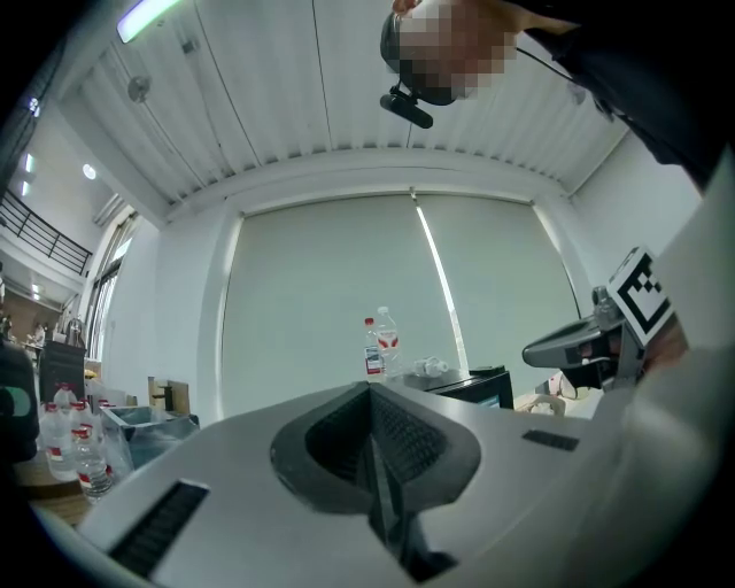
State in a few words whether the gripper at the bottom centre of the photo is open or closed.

It looks closed.

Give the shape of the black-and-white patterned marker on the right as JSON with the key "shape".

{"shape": "square"}

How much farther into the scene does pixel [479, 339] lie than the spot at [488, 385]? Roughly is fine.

approximately 76 centimeters

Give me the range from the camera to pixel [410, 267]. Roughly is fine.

approximately 128 centimeters

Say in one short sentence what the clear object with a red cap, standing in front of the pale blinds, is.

It is a plastic bottle.

